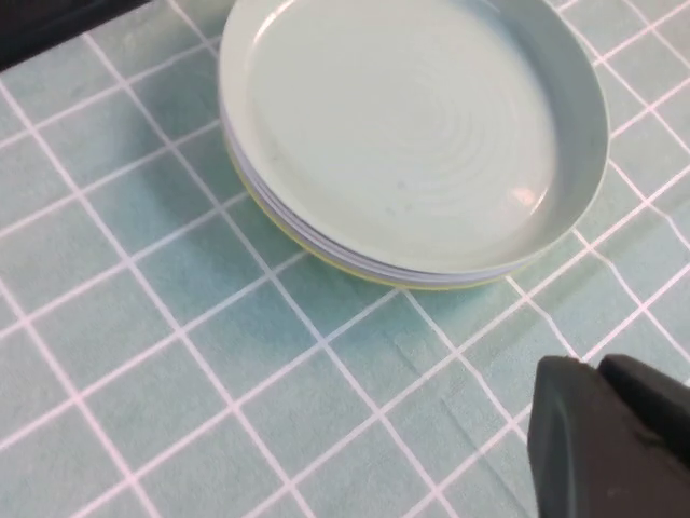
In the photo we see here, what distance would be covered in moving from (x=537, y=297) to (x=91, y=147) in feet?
0.857

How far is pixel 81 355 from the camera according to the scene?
1.038 feet

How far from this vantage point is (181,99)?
1.245 feet

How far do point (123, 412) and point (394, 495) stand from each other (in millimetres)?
134

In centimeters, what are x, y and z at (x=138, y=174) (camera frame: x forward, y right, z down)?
(36.0, -11.4, -5.0)

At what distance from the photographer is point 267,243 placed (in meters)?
0.352

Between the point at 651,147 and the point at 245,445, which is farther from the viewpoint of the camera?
the point at 651,147

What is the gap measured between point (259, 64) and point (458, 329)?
0.578ft

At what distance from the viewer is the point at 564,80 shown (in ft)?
1.236

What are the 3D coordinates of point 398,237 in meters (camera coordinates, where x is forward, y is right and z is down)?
(0.330, 0.026, -0.014)

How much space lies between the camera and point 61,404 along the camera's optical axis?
308mm

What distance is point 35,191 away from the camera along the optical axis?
348mm

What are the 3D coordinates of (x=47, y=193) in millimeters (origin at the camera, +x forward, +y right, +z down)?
(349, -158, -38)

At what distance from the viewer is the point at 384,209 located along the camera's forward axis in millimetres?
336

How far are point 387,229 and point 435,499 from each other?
13.3 cm

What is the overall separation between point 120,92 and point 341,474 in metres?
0.245

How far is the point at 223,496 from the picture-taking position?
0.302 m

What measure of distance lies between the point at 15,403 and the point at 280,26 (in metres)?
0.232

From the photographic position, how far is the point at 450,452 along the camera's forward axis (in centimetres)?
32.7
